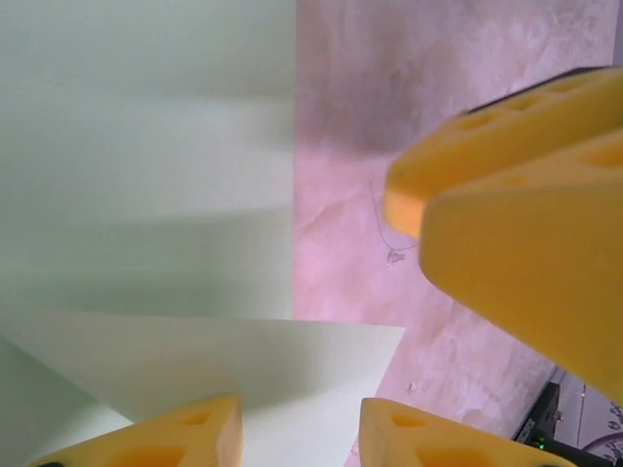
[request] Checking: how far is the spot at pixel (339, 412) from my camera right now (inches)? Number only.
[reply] 5.0
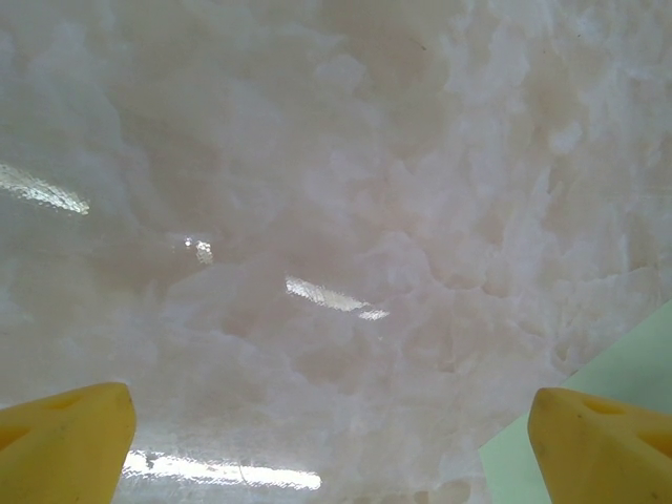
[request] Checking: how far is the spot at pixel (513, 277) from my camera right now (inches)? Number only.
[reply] 8.5
